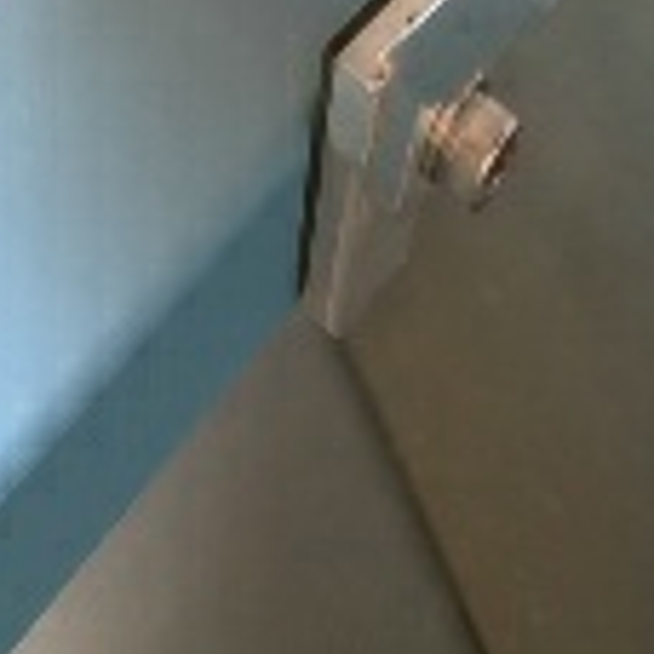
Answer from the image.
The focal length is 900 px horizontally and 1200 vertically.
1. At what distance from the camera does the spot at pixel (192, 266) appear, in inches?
4.4 in
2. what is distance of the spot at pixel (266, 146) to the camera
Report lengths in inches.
4.7 in
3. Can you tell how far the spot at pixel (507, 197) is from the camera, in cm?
29.5 cm
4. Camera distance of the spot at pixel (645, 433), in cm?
26.5 cm
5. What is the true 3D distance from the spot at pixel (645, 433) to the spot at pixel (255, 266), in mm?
172 mm
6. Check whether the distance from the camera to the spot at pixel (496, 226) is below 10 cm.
no
